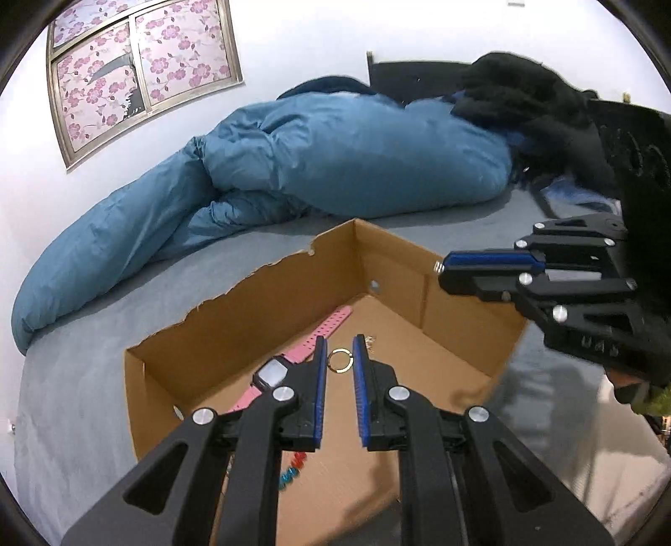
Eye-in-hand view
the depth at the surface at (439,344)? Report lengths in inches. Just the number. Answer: 10.9
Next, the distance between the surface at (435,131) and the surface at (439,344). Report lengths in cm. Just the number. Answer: 36.8
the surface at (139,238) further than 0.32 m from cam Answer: yes
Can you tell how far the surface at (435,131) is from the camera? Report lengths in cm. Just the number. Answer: 38.5
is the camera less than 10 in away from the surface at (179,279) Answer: no
